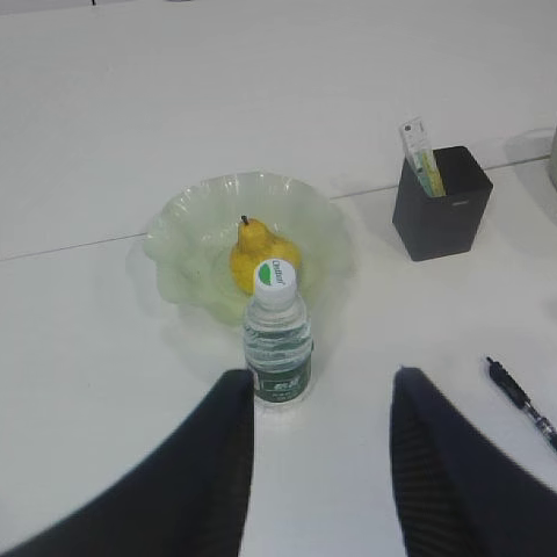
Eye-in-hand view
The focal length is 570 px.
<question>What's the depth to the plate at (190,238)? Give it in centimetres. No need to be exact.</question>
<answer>Roughly 65 centimetres.</answer>
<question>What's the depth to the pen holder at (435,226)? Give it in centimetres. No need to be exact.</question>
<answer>Roughly 62 centimetres.</answer>
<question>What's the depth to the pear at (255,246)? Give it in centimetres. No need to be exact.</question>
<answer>Roughly 57 centimetres.</answer>
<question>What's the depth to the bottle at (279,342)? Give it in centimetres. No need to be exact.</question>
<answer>Roughly 45 centimetres.</answer>
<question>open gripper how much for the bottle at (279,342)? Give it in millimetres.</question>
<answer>Roughly 53 millimetres.</answer>
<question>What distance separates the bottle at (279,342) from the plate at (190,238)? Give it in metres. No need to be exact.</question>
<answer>Roughly 0.25 metres.</answer>
